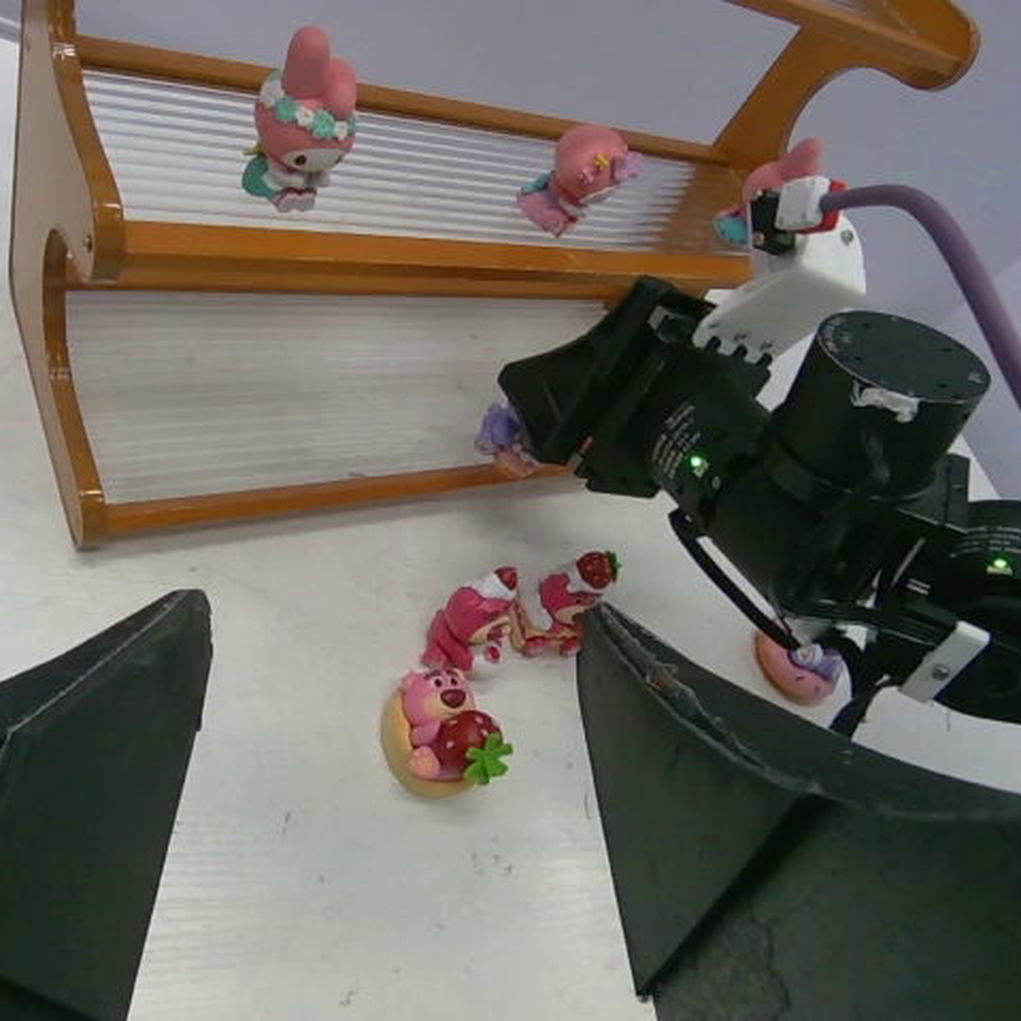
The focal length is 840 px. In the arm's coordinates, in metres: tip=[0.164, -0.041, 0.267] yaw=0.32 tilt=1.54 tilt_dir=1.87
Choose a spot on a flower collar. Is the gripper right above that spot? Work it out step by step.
Flower collar: pixel (317, 122)
Spot straight below the gripper: (155, 911)
Gap right in the image ≈ -0.019 m (as if seen from straight overhead; perspective puts the point's pixel right of the landing spot)
Gap up in the image ≈ 0.254 m
Image right, in the arm's axes = (cos(yaw), sin(yaw)) = (cos(0.32), sin(0.32)) = (0.949, 0.315)
Image up, in the arm's axes = (-sin(yaw), cos(yaw)) = (-0.315, 0.949)
Move = gap right × image right + gap up × image up = -0.019 × (0.949, 0.315) + 0.254 × (-0.315, 0.949) = (-0.098, 0.235) m
New position = tip + move = (0.164, -0.041) + (-0.098, 0.235) = (0.066, 0.194) m
Length of the move = √((-0.098)² + 0.235²) = 0.255 m
Lined up (within 0.02 m)? 0.255 ≥ 0.02, so no
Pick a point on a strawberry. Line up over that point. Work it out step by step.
Strawberry: pixel (600, 568)
Spot straight below the gripper: (155, 911)
Gap right in the image ≈ 0.192 m
Gap up in the image ≈ 0.178 m
Image right, in the arm's axes = (cos(yaw), sin(yaw)) = (cos(0.32), sin(0.32)) = (0.949, 0.315)
Image up, in the arm's axes = (-sin(yaw), cos(yaw)) = (-0.315, 0.949)
Move = gap right × image right + gap up × image up = 0.192 × (0.949, 0.315) + 0.178 × (-0.315, 0.949) = (0.126, 0.229) m
New position = tip + move = (0.164, -0.041) + (0.126, 0.229) = (0.290, 0.188) m
Length of the move = √(0.126² + 0.229²) = 0.261 m
Lined up before the move (within 0.02 m)? 0.261 ≥ 0.02, so no
